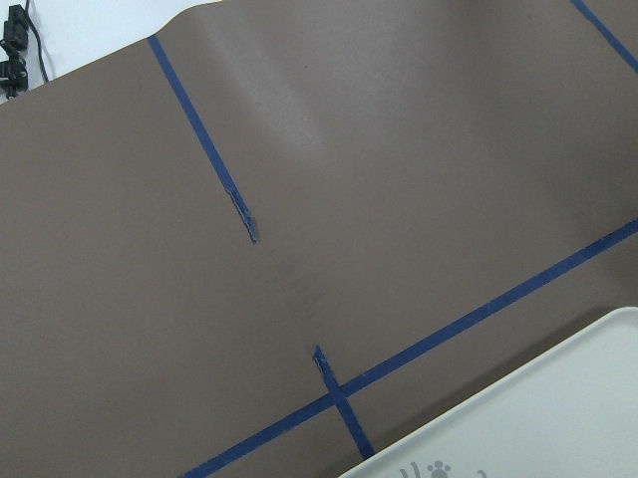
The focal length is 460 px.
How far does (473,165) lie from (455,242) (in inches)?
3.01

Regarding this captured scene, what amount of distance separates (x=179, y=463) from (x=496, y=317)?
28.0cm

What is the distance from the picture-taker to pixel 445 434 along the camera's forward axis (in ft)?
1.173

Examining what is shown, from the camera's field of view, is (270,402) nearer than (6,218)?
Yes

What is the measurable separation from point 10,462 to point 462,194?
437mm

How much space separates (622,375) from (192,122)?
0.433m

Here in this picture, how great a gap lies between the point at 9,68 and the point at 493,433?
0.590 meters

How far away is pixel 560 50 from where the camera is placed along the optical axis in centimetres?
45.7

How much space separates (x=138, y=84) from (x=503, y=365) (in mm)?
430

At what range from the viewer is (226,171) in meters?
0.433

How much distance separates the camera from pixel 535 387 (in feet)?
1.198

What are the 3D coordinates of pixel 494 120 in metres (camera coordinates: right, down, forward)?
(0.165, -0.114, 0.437)

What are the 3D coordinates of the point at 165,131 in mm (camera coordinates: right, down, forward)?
(-148, -106, 448)

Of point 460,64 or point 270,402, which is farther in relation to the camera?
point 460,64

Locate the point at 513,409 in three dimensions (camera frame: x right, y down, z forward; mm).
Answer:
(152, 131, 361)

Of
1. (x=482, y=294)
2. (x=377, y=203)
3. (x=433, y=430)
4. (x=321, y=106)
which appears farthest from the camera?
(x=321, y=106)

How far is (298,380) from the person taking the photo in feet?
1.233

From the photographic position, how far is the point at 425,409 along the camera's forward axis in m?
0.365

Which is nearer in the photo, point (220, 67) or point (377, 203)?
point (377, 203)

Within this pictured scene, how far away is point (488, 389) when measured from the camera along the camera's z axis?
365 millimetres

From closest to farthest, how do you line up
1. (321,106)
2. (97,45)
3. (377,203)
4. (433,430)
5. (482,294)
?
(433,430)
(482,294)
(377,203)
(321,106)
(97,45)

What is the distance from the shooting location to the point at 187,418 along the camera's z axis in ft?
1.217

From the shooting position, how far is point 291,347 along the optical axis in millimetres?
384
